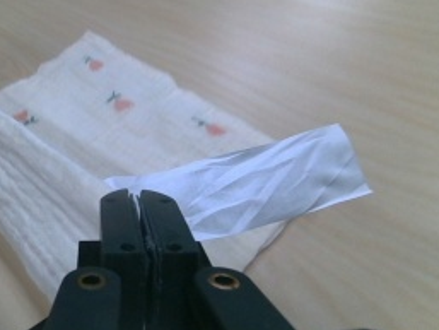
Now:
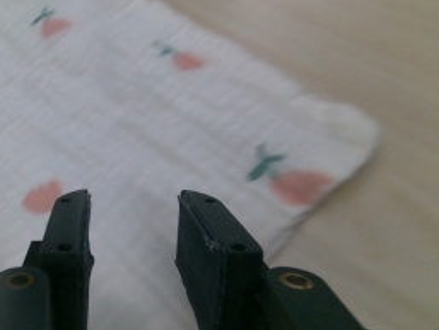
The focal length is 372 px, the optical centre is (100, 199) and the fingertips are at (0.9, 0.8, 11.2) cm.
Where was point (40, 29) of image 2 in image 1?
[113, 106]
